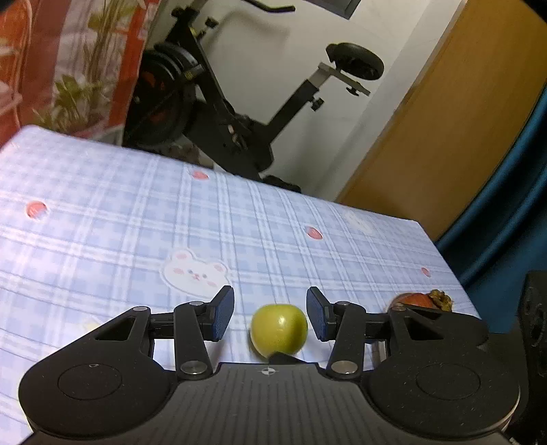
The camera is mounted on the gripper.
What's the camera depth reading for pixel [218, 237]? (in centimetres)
27.4
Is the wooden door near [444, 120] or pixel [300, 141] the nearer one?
wooden door near [444, 120]
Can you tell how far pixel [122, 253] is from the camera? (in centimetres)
20.4
